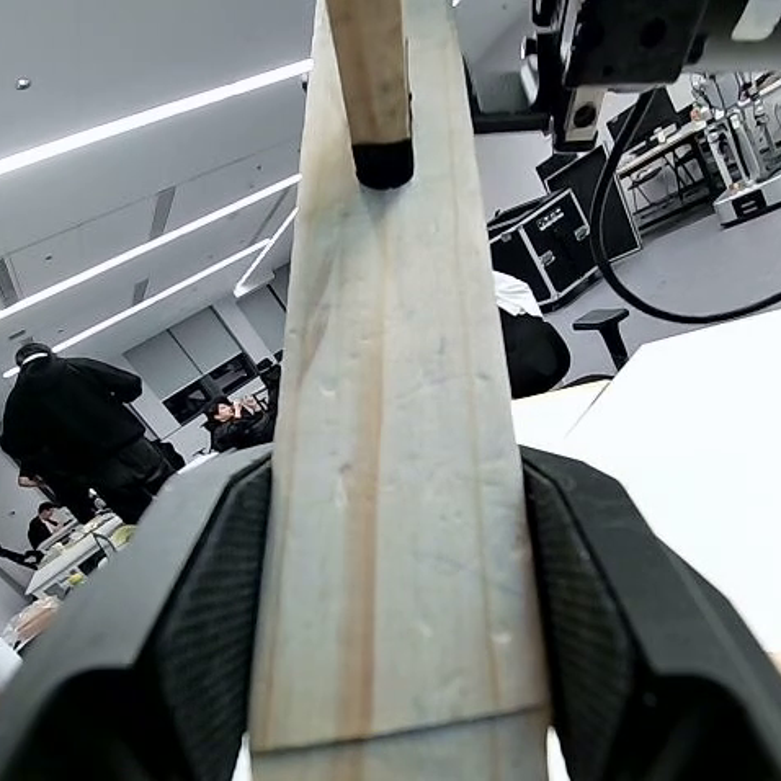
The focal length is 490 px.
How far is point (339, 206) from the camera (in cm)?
10.4
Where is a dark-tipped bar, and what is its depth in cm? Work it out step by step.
Position in the image: (370, 80)
Opposite edges: (343, 94), (408, 88)
Size in the image = sqrt((408 - 343)^2 + (94 - 88)^2) = 65 px
Physical size ≈ 1.2 cm
Depth = focal length * physical size / size in the image = 490 * 1.2 / 65 = 9.0 cm
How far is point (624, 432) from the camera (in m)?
0.65
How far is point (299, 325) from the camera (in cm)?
9.3
